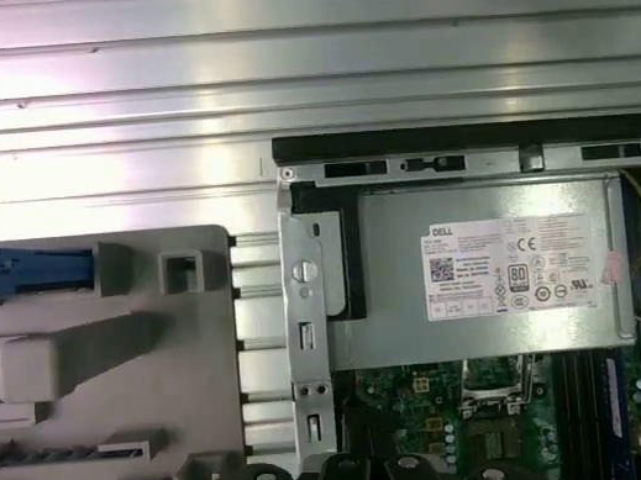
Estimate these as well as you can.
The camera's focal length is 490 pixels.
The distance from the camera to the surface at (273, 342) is 37.2 cm.
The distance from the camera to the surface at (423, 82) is 37.8 cm.
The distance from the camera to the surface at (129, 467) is 36.1 cm.
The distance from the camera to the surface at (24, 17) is 38.7 cm.
